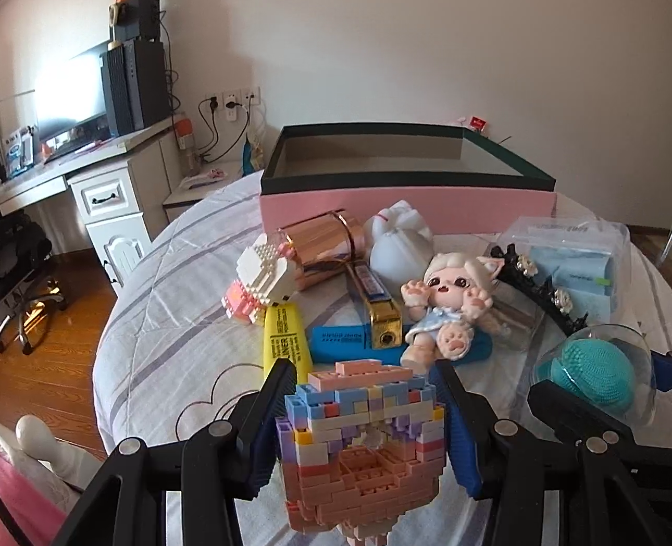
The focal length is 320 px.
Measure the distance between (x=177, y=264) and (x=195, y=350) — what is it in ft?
0.333

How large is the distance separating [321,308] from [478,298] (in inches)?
3.91

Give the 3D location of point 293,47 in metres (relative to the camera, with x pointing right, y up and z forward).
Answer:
(-0.201, 0.960, 1.111)

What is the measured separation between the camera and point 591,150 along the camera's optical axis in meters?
1.405

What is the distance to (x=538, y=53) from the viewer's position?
3.619 ft

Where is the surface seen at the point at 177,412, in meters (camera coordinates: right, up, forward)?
(-0.083, -0.071, 0.141)

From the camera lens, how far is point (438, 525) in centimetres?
9.3

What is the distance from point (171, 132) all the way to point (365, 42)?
898 mm

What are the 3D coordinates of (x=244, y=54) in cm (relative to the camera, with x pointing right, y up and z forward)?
(-41.0, 93.8, 110.6)

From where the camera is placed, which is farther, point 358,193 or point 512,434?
point 358,193

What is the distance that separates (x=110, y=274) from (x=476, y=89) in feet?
5.970

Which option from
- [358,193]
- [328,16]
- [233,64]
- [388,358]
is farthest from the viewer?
[233,64]

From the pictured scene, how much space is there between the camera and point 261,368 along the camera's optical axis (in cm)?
16.5

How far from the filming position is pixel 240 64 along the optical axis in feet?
3.714

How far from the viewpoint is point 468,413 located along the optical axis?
78mm

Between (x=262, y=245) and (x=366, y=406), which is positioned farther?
(x=262, y=245)

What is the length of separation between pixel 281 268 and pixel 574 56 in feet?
6.551

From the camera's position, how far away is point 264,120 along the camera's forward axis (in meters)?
1.295

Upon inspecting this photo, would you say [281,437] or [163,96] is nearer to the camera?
[281,437]

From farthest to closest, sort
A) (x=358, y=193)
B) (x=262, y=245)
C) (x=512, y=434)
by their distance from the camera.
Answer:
1. (x=358, y=193)
2. (x=262, y=245)
3. (x=512, y=434)

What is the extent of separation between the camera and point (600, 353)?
0.344ft

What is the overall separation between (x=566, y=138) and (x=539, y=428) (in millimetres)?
1947

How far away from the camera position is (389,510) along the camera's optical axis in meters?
0.073
